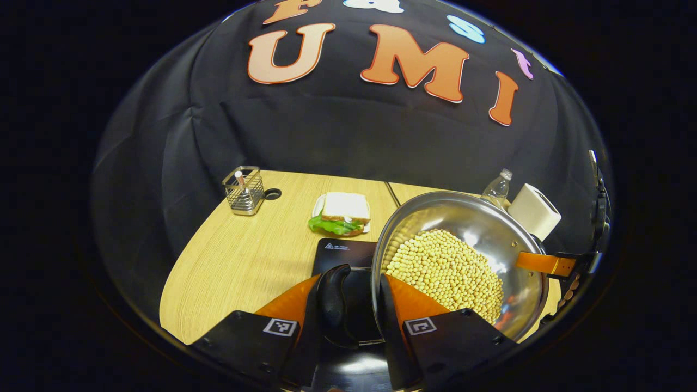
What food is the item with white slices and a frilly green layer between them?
Sandwich
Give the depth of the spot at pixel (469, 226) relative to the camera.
9 inches
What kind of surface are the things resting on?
They are on a light wood-coloured table.
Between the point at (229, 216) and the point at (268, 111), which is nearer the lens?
The point at (229, 216)
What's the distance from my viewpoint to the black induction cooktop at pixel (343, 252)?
11 inches
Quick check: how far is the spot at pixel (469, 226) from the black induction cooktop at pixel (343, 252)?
8 inches
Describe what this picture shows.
A fisheye view shows a gripper with orange-tipped fingers holding a shiny metal vessel full of small pale yellow pieces, with a sandwich and a wire holder nearby and big colourful letters on a black backdrop.
